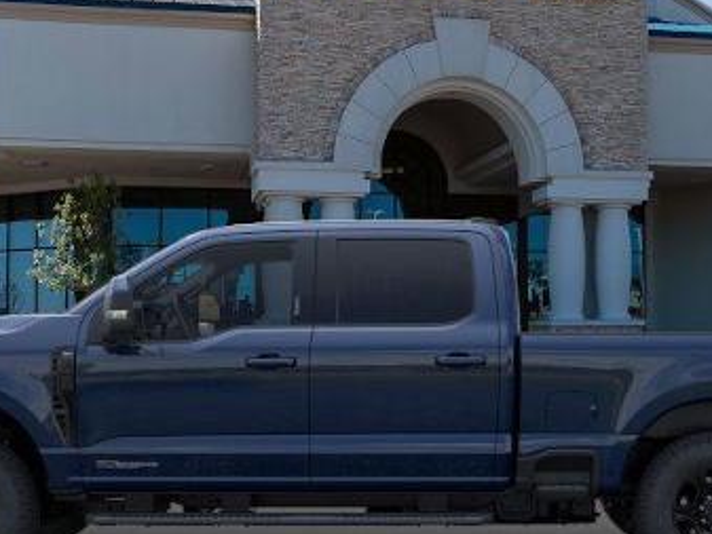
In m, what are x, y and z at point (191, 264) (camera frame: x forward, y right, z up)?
(7.81, -0.98, 0.01)

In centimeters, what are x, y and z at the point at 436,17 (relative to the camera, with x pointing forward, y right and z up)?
(2932, 180, 555)

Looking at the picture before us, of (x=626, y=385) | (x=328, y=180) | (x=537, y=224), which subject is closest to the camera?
(x=626, y=385)

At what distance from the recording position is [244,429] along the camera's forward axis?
7.52 meters

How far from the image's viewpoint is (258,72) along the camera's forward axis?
29.0 meters

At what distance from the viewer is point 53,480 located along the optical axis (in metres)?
7.55

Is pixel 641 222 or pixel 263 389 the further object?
pixel 641 222

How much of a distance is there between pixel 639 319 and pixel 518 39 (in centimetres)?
1030

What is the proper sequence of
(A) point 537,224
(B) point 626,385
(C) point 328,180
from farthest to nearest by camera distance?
(A) point 537,224, (C) point 328,180, (B) point 626,385

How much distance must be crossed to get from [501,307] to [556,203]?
22775 millimetres

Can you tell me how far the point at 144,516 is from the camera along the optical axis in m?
7.57

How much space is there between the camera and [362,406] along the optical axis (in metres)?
7.48

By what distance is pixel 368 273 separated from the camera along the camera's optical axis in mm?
7837

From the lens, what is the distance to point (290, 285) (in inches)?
306

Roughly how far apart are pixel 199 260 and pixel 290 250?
54cm

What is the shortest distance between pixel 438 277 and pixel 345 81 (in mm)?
21535

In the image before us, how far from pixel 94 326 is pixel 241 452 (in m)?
1.13

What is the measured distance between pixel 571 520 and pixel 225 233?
2709 mm

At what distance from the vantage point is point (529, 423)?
24.3 ft

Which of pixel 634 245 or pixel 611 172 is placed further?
pixel 634 245

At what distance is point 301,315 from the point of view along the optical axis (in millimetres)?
7697

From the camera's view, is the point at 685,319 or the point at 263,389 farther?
the point at 685,319

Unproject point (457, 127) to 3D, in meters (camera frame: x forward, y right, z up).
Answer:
(35.97, 2.80, 3.83)
